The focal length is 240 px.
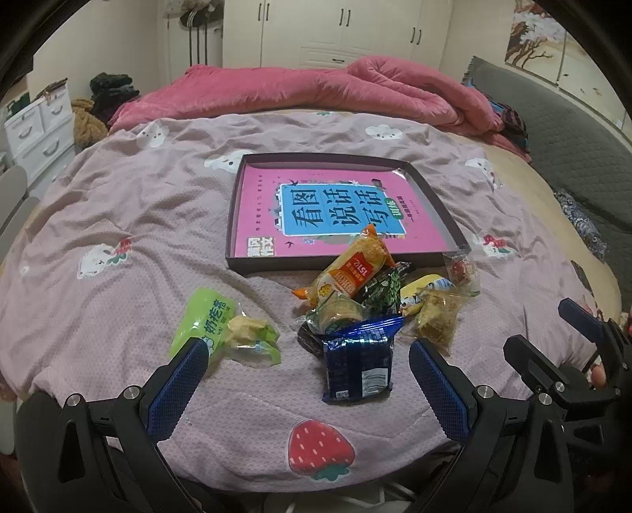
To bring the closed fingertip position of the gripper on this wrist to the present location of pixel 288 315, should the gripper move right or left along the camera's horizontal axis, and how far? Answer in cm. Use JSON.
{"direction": "left", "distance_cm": 2.2}

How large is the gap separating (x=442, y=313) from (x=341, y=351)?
11.5cm

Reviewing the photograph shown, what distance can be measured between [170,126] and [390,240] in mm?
547

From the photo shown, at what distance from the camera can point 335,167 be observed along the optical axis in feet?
1.318

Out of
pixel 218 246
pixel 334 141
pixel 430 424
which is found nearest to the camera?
pixel 430 424

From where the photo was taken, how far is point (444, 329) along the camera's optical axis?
21.0cm

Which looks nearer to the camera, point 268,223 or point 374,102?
point 268,223

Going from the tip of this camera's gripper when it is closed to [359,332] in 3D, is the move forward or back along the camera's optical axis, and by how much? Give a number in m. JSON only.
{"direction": "forward", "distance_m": 0.053}

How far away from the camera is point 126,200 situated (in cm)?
29.5

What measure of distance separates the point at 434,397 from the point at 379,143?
0.510 meters

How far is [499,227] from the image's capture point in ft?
1.181

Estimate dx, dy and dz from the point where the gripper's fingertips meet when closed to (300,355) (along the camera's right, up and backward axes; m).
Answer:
(-0.009, -0.042, -0.080)

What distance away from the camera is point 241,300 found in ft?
0.760

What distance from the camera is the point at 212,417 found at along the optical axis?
0.553ft

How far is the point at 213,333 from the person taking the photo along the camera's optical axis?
190mm

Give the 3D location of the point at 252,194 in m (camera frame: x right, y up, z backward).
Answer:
(-0.086, 0.111, -0.338)

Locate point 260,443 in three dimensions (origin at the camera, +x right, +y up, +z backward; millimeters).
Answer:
(-43, -145, -163)

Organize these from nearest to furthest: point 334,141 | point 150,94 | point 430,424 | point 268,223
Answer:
point 430,424
point 268,223
point 334,141
point 150,94

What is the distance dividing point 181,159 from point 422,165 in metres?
0.476

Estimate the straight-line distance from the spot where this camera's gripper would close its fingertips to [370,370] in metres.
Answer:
0.080

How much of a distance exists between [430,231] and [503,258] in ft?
0.456

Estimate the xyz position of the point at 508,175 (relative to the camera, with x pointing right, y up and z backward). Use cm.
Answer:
(72.0, 34.8, -62.3)

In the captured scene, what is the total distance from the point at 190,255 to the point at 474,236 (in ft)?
1.414

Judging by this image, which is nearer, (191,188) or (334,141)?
(191,188)

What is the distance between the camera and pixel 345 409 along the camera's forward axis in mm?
184

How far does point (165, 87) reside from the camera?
643mm

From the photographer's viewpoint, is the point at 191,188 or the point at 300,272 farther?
the point at 191,188
